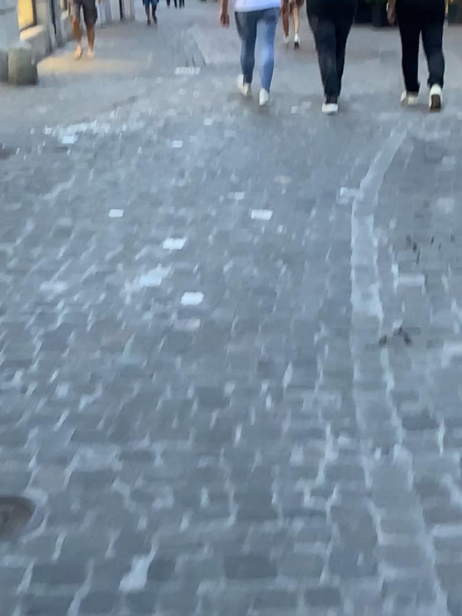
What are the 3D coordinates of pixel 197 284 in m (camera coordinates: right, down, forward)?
(-0.13, -0.10, 3.73)

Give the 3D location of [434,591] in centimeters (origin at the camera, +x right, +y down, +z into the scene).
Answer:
(41, 56, 190)

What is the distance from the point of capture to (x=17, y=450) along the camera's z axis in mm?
2471

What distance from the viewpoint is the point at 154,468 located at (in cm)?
237

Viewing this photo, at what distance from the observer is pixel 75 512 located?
2.19 m

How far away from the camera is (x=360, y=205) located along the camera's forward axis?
4.87m

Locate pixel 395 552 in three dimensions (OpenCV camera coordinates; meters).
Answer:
(0.35, 0.51, 2.02)

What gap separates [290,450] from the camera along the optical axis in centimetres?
245

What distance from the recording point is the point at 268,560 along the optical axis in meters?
2.01

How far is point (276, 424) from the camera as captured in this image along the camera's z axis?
259 centimetres

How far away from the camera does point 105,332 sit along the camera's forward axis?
10.6ft

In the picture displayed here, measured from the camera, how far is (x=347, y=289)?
145 inches
